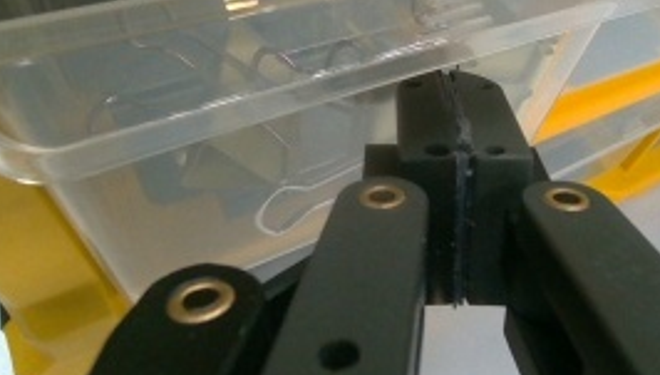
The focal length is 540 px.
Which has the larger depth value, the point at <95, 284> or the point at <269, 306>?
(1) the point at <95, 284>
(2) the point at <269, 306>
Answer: 1
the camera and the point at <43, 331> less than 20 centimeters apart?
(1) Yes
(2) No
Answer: 1
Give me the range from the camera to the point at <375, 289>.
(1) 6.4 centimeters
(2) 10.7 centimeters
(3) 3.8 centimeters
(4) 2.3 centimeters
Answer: 1
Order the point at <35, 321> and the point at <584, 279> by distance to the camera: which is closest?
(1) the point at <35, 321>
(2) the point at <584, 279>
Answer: 2
